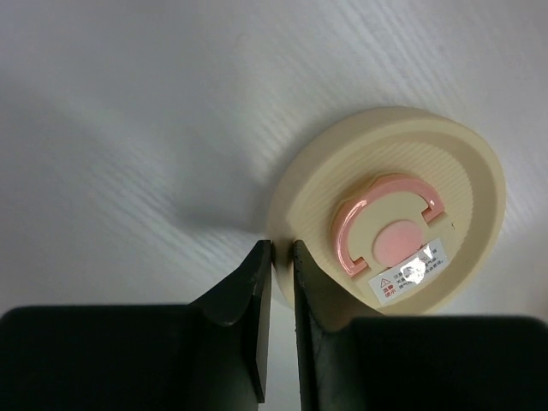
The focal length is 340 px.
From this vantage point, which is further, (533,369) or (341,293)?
(341,293)

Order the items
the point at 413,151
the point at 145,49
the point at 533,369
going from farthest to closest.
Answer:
the point at 413,151 > the point at 145,49 > the point at 533,369

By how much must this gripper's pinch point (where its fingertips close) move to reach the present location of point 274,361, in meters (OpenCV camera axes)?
(-0.003, 0.072, 0.046)

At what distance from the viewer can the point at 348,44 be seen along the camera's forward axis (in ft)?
0.419

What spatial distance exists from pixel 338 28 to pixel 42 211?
0.438ft

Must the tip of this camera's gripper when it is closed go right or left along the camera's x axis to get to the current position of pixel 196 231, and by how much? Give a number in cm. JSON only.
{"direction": "left", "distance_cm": 3.7}

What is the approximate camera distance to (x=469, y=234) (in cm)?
16.2

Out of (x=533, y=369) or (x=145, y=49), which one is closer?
(x=533, y=369)

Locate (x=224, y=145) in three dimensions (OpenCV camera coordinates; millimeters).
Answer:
(-21, -24, 134)

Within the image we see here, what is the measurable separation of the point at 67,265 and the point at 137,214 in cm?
3.8

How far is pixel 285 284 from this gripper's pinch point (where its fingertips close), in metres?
0.016

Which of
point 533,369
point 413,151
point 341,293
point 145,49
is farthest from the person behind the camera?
point 413,151

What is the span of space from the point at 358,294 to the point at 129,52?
0.452 ft

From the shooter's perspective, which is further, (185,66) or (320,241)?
(320,241)

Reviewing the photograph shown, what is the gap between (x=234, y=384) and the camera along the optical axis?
0.201 ft

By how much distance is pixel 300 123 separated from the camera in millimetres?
137

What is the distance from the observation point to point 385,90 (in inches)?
5.49

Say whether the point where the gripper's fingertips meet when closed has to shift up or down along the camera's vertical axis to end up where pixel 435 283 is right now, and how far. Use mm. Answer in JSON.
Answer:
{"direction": "down", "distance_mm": 21}

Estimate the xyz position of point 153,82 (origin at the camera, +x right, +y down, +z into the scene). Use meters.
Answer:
(-0.044, -0.044, 0.118)

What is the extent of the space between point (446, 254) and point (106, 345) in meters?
0.163

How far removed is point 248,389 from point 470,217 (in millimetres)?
135

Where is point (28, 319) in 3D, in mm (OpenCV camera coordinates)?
(-26, 12, 34)

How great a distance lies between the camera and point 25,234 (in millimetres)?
131

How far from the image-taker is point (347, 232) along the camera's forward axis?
0.445ft

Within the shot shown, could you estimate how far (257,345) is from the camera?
77 millimetres

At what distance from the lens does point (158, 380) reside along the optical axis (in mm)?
31

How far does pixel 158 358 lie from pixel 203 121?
0.108 m
